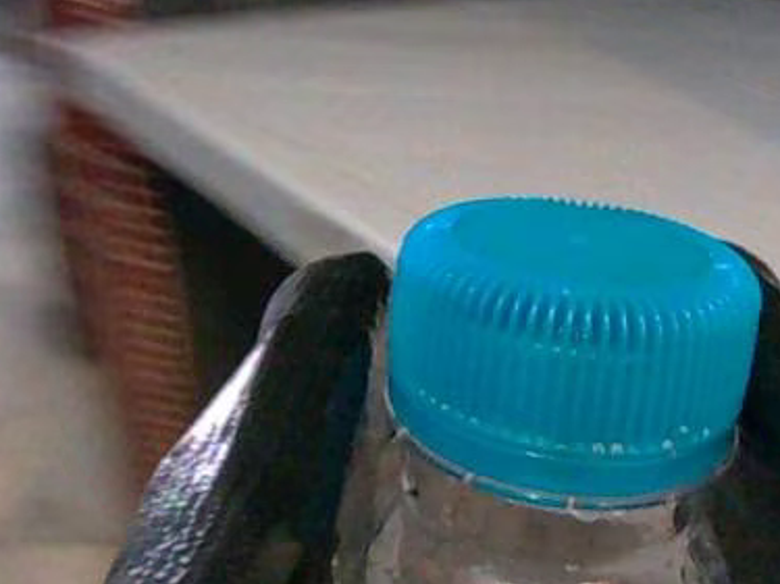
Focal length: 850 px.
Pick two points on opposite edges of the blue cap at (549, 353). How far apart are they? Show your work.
Actual span: about 3.0 cm
Edge pixels: (386, 332), (747, 379)
Span in the image = sqrt((747 - 386)^2 + (379 - 332)^2) = 364 px
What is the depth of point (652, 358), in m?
0.062
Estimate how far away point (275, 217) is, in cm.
42.3
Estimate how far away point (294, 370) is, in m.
0.067
